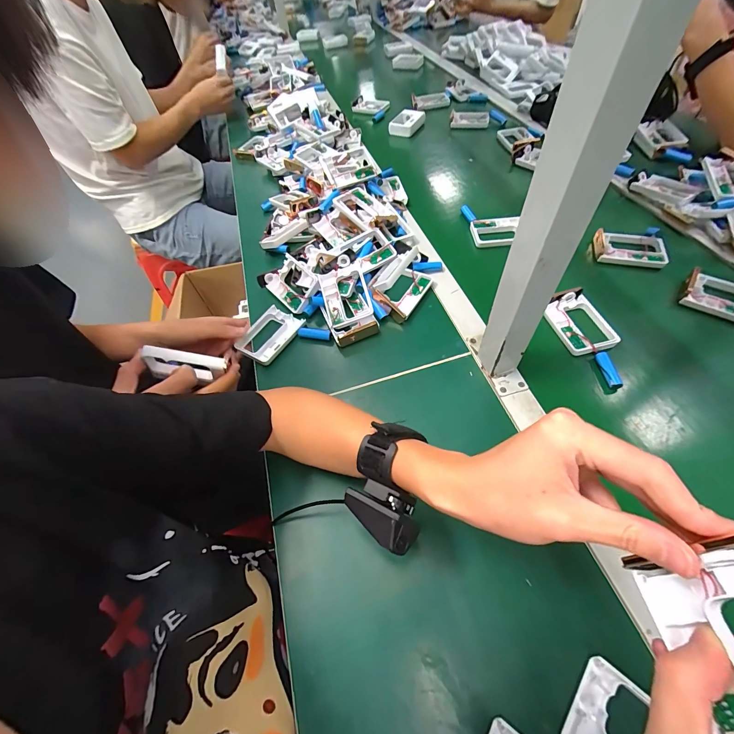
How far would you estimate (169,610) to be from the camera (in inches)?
9.45

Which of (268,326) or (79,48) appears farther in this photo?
(79,48)

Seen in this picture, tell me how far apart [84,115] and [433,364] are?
1.079 m

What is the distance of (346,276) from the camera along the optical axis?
51.6 cm

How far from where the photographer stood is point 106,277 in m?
1.320

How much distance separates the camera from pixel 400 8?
1.609 m

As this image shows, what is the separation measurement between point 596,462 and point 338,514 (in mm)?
269

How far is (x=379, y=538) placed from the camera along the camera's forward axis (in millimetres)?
256

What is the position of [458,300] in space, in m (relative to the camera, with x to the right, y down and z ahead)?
(0.144, -0.106, 0.529)

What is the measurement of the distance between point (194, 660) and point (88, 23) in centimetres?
139.2

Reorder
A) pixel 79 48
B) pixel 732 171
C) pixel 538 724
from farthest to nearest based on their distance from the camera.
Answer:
pixel 79 48 → pixel 732 171 → pixel 538 724

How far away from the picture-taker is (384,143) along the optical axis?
3.139 feet

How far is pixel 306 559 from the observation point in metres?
0.346

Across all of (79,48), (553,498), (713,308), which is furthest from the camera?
(79,48)

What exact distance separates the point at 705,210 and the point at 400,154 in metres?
0.713

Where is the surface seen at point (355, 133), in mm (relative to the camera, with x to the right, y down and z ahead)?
(-30, -601, 861)

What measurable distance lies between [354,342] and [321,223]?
265 millimetres

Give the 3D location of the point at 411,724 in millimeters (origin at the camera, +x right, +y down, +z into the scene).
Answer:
(35, 287, 267)

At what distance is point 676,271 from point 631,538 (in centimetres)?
56.7

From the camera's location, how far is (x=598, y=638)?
0.280 meters

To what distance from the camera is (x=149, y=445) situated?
0.243 m

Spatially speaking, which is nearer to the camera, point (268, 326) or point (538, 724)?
point (538, 724)
